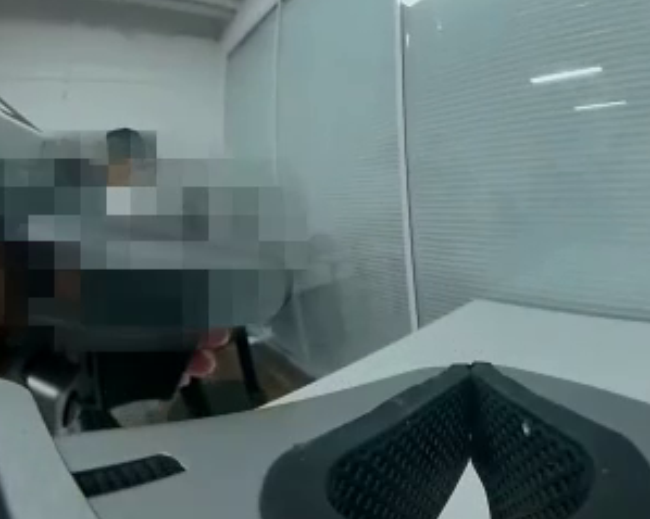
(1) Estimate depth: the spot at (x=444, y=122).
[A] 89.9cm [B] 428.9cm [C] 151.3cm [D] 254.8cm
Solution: A
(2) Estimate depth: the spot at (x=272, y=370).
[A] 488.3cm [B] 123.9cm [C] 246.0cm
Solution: C
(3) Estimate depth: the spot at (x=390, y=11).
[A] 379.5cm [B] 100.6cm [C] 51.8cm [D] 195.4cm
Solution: B
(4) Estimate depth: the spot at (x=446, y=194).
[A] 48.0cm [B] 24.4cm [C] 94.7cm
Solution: C
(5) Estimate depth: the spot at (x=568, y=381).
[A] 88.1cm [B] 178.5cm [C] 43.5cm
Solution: C
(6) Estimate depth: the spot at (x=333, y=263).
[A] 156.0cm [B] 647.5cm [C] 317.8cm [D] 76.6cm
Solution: A
